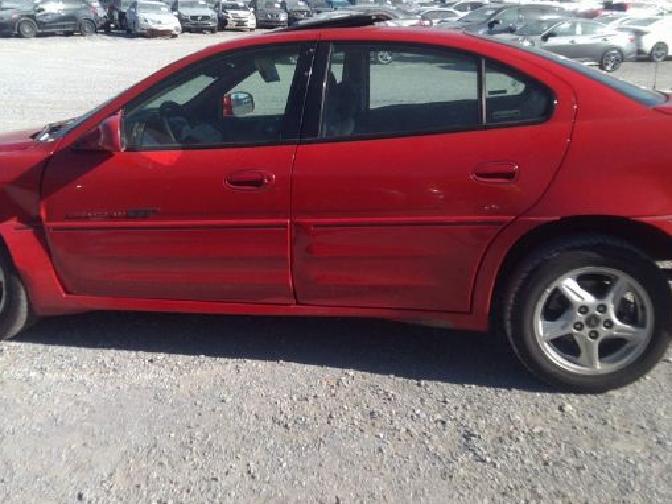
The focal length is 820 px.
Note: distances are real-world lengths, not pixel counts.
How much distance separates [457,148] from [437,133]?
13cm

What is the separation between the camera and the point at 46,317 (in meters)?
4.71

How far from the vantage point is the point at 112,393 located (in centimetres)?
387

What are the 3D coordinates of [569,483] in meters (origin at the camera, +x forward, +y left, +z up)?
(3.16, -0.89, -0.88)

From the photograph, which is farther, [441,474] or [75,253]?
[75,253]

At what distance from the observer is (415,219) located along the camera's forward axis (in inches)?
147

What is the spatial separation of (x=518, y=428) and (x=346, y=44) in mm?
1966

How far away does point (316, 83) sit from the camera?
3.93m

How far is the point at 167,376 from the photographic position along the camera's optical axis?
4039mm

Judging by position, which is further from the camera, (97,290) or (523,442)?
(97,290)

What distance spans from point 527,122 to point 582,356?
1.10 meters

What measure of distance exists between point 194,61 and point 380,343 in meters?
1.77

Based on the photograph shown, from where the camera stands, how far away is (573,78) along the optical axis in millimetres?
3736

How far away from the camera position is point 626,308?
3769 mm

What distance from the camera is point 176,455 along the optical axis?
132 inches

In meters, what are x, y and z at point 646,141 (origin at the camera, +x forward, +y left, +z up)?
(3.57, -1.35, 0.48)

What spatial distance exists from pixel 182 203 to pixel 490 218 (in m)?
1.46

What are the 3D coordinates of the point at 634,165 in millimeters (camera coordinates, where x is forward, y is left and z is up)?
(3563, -1295, 377)

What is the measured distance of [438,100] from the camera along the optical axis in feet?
12.9

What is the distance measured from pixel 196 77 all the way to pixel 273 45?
428 millimetres
